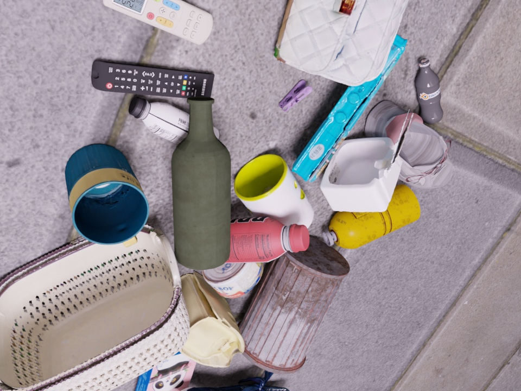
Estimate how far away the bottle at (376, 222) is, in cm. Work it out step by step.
Opposite edges: (324, 240), (417, 198)
Physical size across the line of sight ≈ 17.4 cm
Size in the image = √((417 - 324)² + (240 - 198)²) = 102 px
Focal length ≈ 500 px
Distance from the camera = focal length · physical size / size in the image = 500 · 17.4 / 102 = 85.3 cm
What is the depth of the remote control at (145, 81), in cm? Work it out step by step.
Opposite edges: (91, 74), (212, 87)
Physical size across the line of sight ≈ 14.6 cm
Size in the image = √((212 - 91)² + (87 - 74)²) = 122 px
Distance from the camera = focal length · physical size / size in the image = 500 · 14.6 / 122 = 59.8 cm
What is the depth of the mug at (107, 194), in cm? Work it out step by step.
Opposite edges: (106, 144), (106, 244)
Physical size across the line of sight ≈ 12.0 cm
Size in the image = 244 - 144 = 100 px
Distance from the camera = focal length · physical size / size in the image = 500 · 12.0 / 100 = 60.0 cm
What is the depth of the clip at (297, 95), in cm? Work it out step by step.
Opposite edges: (280, 107), (306, 81)
Physical size across the line of sight ≈ 5.1 cm
Size in the image = √((306 - 280)² + (107 - 81)²) = 37 px
Distance from the camera = focal length · physical size / size in the image = 500 · 5.1 / 37 = 68.9 cm
